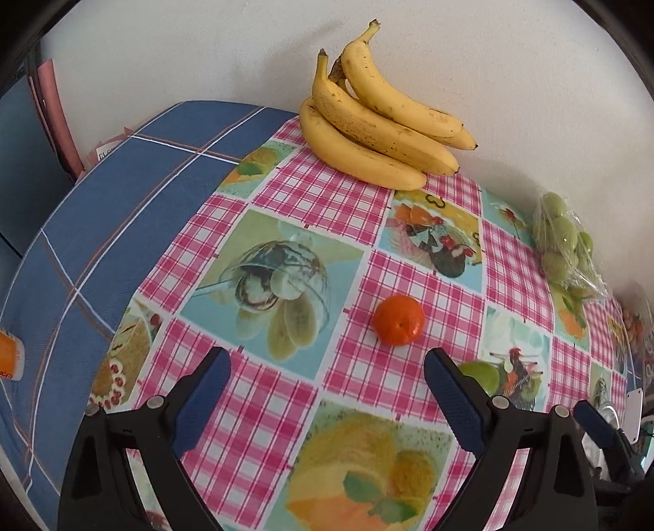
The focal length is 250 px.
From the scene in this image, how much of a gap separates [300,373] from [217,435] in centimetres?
7.7

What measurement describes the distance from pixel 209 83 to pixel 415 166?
39.7 centimetres

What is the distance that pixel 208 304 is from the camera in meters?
0.18

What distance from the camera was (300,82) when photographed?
0.29 meters

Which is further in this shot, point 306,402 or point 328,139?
point 328,139

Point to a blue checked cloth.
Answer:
[102,229]

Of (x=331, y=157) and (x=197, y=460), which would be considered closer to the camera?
(x=197, y=460)

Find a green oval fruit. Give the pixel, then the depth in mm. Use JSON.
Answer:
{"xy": [482, 375], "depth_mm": 148}

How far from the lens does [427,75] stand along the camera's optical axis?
0.22 m

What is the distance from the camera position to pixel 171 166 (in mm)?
250

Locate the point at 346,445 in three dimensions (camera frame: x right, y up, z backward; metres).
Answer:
(0.014, -0.113, -0.146)

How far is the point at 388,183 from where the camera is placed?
252mm

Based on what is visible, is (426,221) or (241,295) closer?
(241,295)

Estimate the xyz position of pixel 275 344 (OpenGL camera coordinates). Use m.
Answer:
(-0.036, -0.046, -0.173)

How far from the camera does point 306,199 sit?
0.24 meters

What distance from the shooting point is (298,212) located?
9.06 inches

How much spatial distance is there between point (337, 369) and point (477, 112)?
0.35 m

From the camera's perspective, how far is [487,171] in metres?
0.29

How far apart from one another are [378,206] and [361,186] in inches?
1.28

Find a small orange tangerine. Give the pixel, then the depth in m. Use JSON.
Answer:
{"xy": [399, 320], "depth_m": 0.163}
